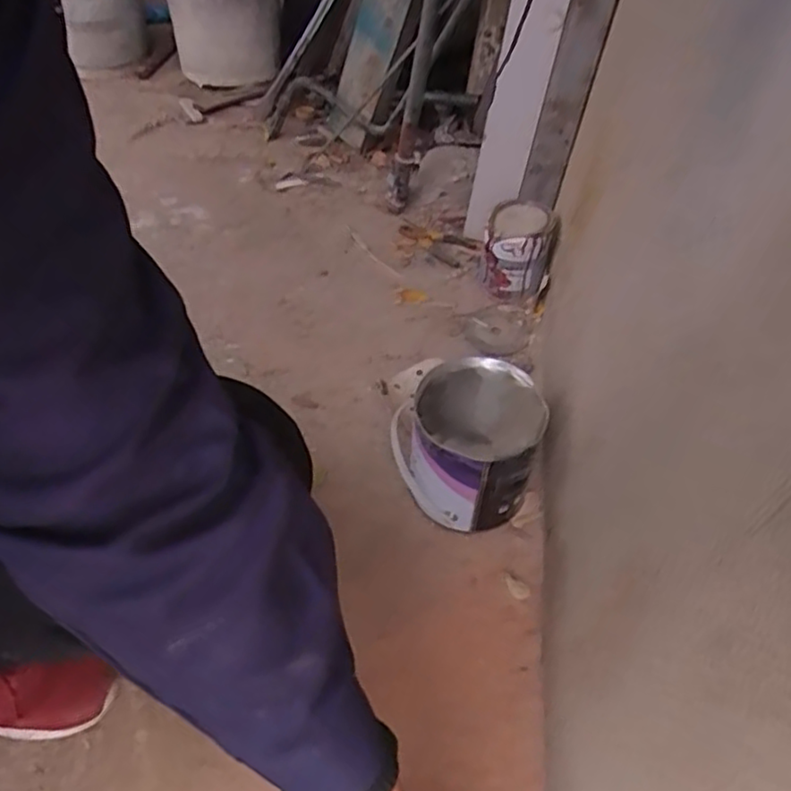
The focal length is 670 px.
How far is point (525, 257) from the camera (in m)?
1.046
